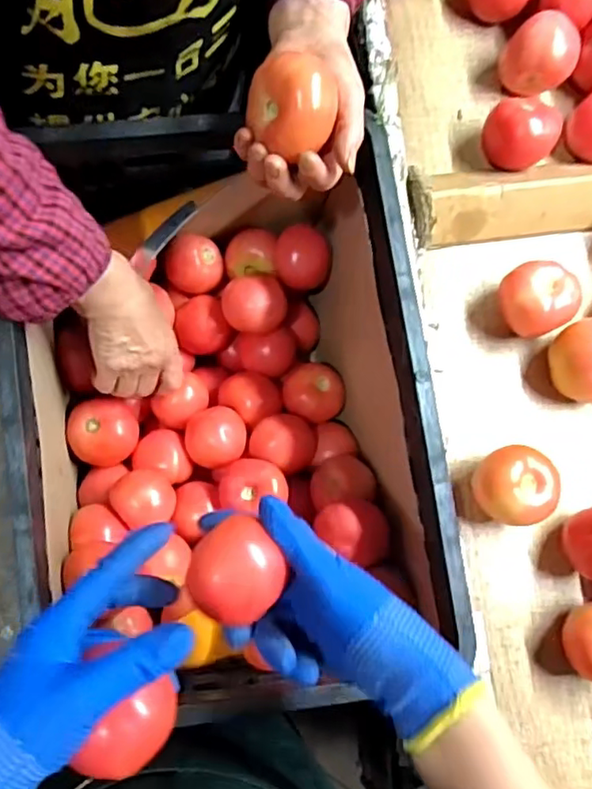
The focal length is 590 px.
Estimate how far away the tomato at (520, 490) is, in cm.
51.9
